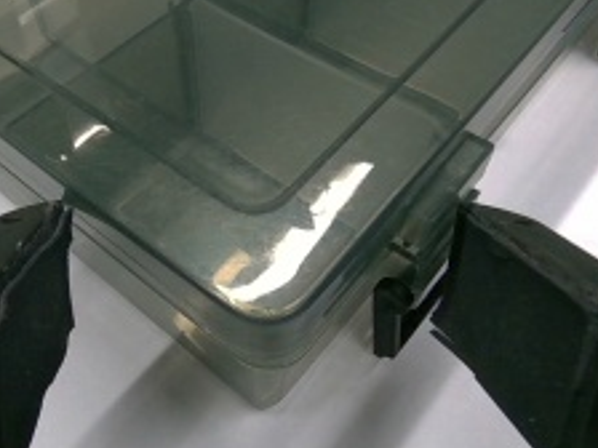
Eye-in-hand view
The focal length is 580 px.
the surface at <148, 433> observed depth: 111 millimetres
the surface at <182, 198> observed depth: 91 millimetres
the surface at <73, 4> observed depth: 109 millimetres
